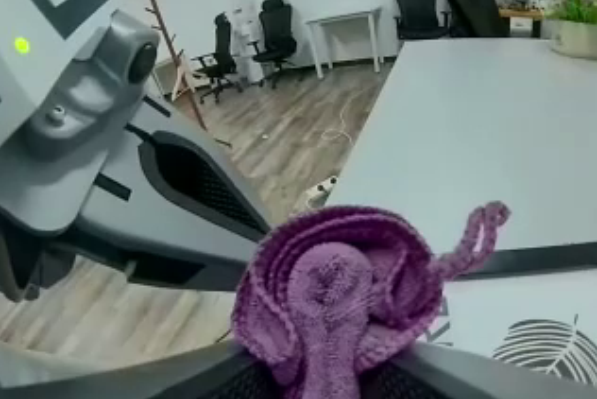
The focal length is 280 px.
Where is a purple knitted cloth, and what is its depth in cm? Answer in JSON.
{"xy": [341, 286], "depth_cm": 9.1}
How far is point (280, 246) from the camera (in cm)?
9.8
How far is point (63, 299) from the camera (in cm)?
132.3
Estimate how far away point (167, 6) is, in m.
3.71
